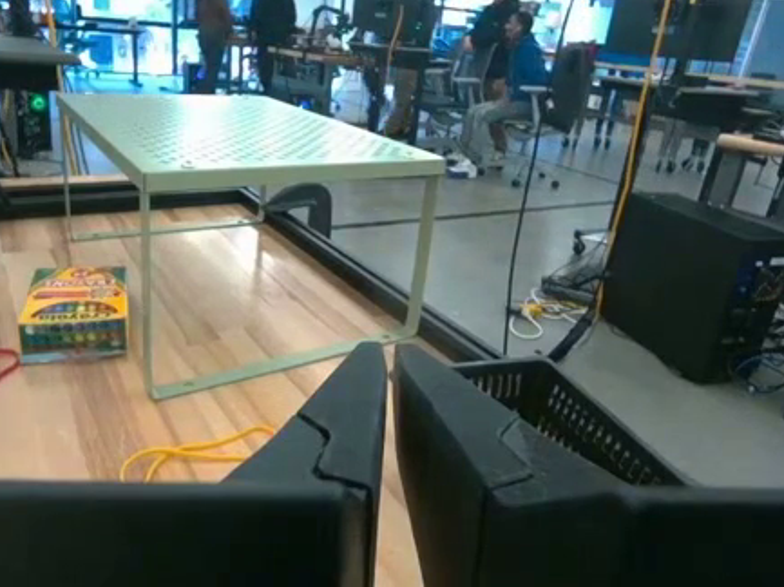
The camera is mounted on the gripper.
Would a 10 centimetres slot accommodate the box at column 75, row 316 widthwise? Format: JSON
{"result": true}

